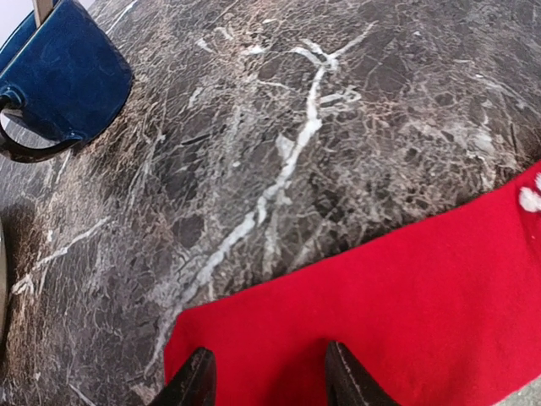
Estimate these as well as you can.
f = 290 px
which direction does the mug near (66, 78) need to be dragged to reach the red fabric near (434, 304), right or left?
(1) right (2) left
1
The red fabric near (434, 304) doesn't move. Which direction in the frame, up or down, does the mug near (66, 78) have to travel to reach it?
(1) up (2) down
2
Select farther or closer: relative to the camera, which way must the mug near (66, 78) move to reach the red fabric near (434, 304)?
(1) closer (2) farther
1
